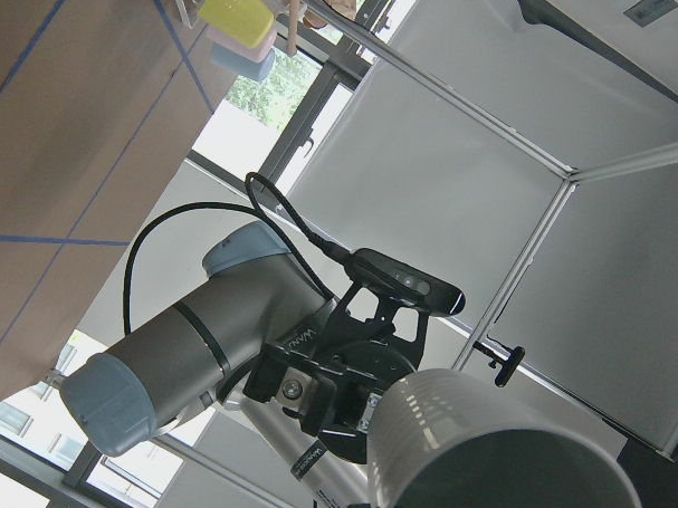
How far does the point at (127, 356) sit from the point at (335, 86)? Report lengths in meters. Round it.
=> 2.63m or so.
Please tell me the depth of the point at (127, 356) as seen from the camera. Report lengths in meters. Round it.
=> Depth: 0.42m.
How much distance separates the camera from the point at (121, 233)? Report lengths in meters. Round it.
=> Somewhere near 1.20m.
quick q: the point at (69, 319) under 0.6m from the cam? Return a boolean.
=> False
